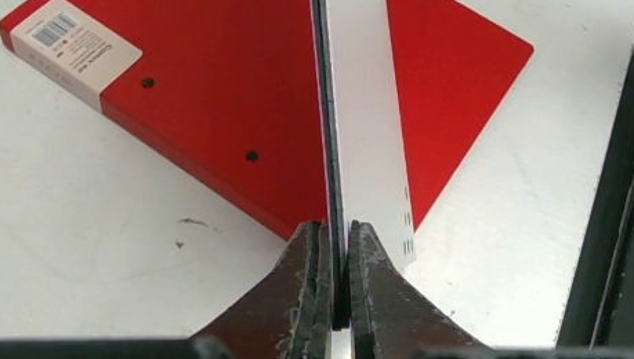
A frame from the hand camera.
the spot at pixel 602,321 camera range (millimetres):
372
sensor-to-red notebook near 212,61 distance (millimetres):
413
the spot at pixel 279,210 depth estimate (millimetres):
368
